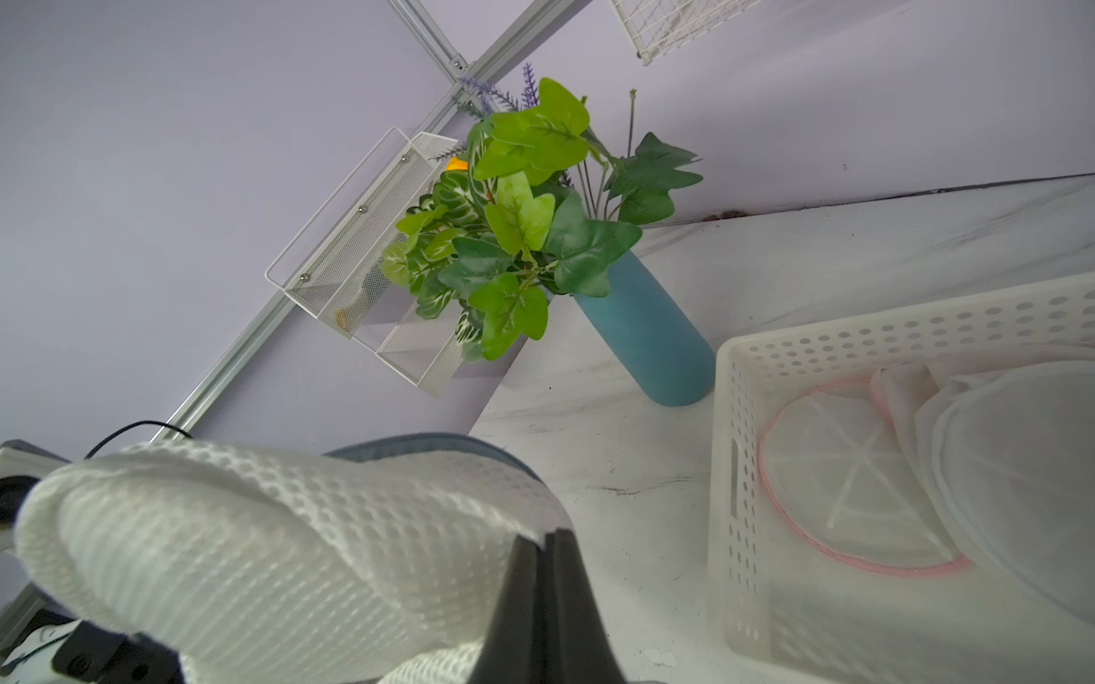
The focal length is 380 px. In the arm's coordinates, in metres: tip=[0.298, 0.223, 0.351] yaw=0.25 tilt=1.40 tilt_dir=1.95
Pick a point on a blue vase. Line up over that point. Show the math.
Blue vase: pixel (640, 321)
Going straight down, the gripper lands at: (543, 552)
Gap right in the picture ≈ -0.009 m, ignoring height (the point only appears right of the landing spot because of the viewpoint)
Gap up in the picture ≈ 0.281 m
Picture right, in the arm's axes = (cos(yaw), sin(yaw)) = (cos(0.25), sin(0.25)) = (0.969, 0.247)
Picture up, in the arm's axes = (-sin(yaw), cos(yaw)) = (-0.247, 0.969)
Move = gap right × picture right + gap up × picture up = -0.009 × (0.969, 0.247) + 0.281 × (-0.247, 0.969) = (-0.078, 0.270) m
Target = tip + move = (0.298, 0.223) + (-0.078, 0.270) = (0.220, 0.493) m
Length of the move = √((-0.078)² + 0.270²) = 0.281 m
Lined up already (within 0.02 m)? 0.281 ≥ 0.02, so no
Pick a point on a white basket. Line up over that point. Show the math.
White basket: pixel (811, 616)
Going straight down, the gripper lands at: (543, 552)
Gap right in the picture ≈ 0.011 m
Gap up in the picture ≈ 0.065 m, ignoring height (the point only appears below the landing spot because of the viewpoint)
Picture right, in the arm's axes = (cos(yaw), sin(yaw)) = (cos(0.25), sin(0.25)) = (0.969, 0.247)
Picture up, in the arm's axes = (-sin(yaw), cos(yaw)) = (-0.247, 0.969)
Move = gap right × picture right + gap up × picture up = 0.011 × (0.969, 0.247) + 0.065 × (-0.247, 0.969) = (-0.005, 0.066) m
Target = tip + move = (0.298, 0.223) + (-0.005, 0.066) = (0.293, 0.289) m
Length of the move = √((-0.005)² + 0.066²) = 0.066 m
Lined up already (within 0.02 m)? 0.066 ≥ 0.02, so no
